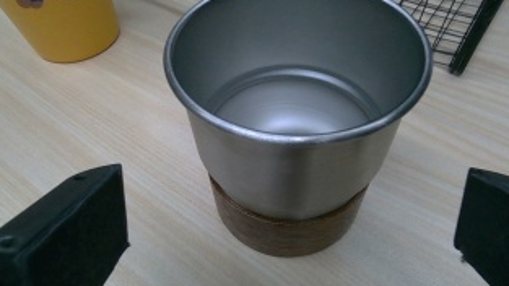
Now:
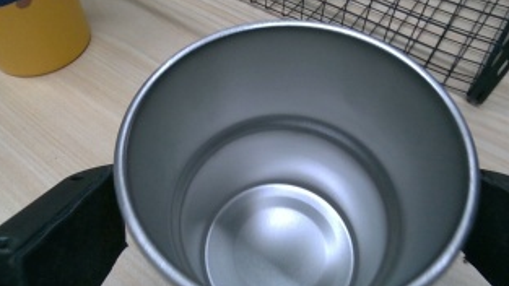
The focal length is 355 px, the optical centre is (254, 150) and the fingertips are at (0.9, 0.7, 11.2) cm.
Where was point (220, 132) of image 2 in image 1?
[237, 73]
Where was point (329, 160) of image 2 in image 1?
[327, 98]
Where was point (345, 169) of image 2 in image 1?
[340, 105]
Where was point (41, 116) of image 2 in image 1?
[79, 92]
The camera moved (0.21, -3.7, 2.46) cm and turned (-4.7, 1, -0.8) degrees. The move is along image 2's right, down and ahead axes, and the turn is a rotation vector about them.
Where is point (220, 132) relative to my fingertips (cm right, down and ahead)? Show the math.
Same point in image 1: (237, 73)
Lens distortion: small
With the camera's turn undone = (237, 73) rotated by (4.7, -1, 0.8) degrees = (232, 42)
Disparity in y = 42 - 132 = -90 px
Pixels from centre = 42 - 150 = -108 px
Depth = (focal length * move down - pixels from centre * move ahead) / disparity = (355 * (-3.7) - (-108) * 2.46) / (-90) = (-1313.5 - (-265.68)) / (-90) = -1047.82 / (-90) = 11.6 cm
Right of the camera = (x - centre x) * depth / focal length = (220 - 254) * 11.6 / 355 = -1.1 cm
Down from the camera = (y - centre y) * depth / focal length = (132 - 150) * 11.6 / 355 = -0.6 cm
From the fingertips = (right, down, depth) - fingertips = (-1.1, -0.6, 11.6) - (0.9, 0.7, 11.2) = (-2.0, -1.3, 0.4) cm
Between the fingers? maybe
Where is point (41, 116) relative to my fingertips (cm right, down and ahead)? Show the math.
Same point in image 1: (79, 92)
Lens distortion: small
With the camera's turn undone = (79, 92) rotated by (4.7, -1, 0.8) degrees = (69, 58)
Disparity in y = 58 - 116 = -58 px
Pixels from centre = 58 - 150 = -92 px
Depth = (focal length * move down - pixels from centre * move ahead) / disparity = (355 * (-3.7) - (-92) * 2.46) / (-58) = (-1313.5 - (-226.32)) / (-58) = -1087.18 / (-58) = 18.7 cm
Right of the camera = (x - centre x) * depth / focal length = (41 - 254) * 18.7 / 355 = -11.2 cm
Down from the camera = (y - centre y) * depth / focal length = (116 - 150) * 18.7 / 355 = -1.8 cm
From the fingertips = (right, down, depth) - fingertips = (-11.2, -1.8, 18.7) - (0.9, 0.7, 11.2) = (-12.1, -2.5, 7.5) cm
Between the fingers? no
